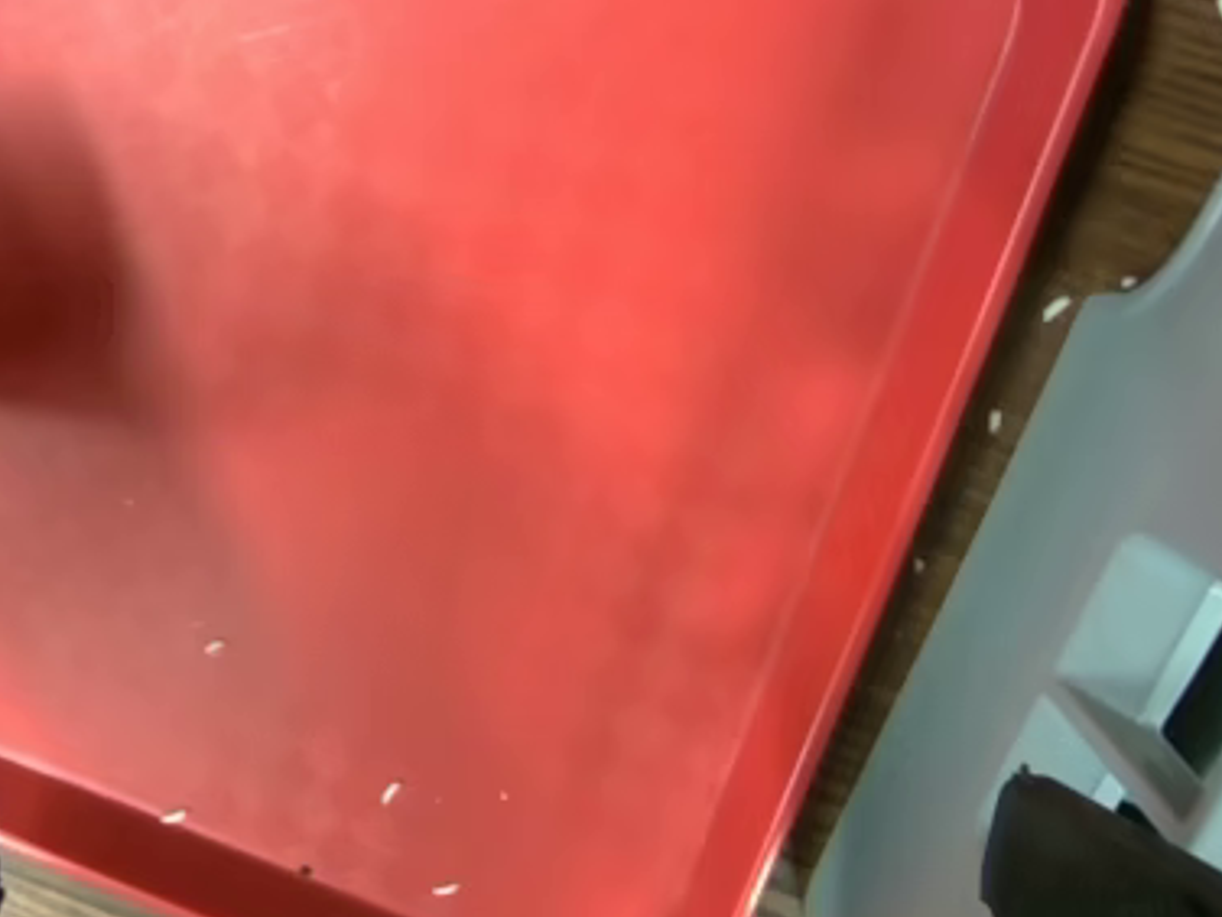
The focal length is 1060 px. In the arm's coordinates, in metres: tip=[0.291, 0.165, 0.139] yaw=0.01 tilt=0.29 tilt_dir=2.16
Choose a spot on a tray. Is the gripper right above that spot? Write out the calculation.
Tray: at (349, 242)
Spot straight below the gripper: (597, 472)
Offset right in the picture ~ -0.056 m
Offset up in the picture ~ 0.051 m
Picture right, in the arm's axes = (cos(yaw), sin(yaw)) = (cos(0.01), sin(0.01)) = (1.000, 0.010)
Picture up, in the arm's axes = (-sin(yaw), cos(yaw)) = (-0.010, 1.000)
Move = offset right * picture right + offset up * picture up = -0.056 * (1.000, 0.010) + 0.051 * (-0.010, 1.000) = (-0.057, 0.050) m
Goal = tip + move = (0.291, 0.165) + (-0.057, 0.050) = (0.234, 0.215) m
Length of the move = sqrt((-0.057)**2 + 0.050**2) = 0.076 m
Lined up (within 0.02 m)? 0.076 >= 0.02, so no
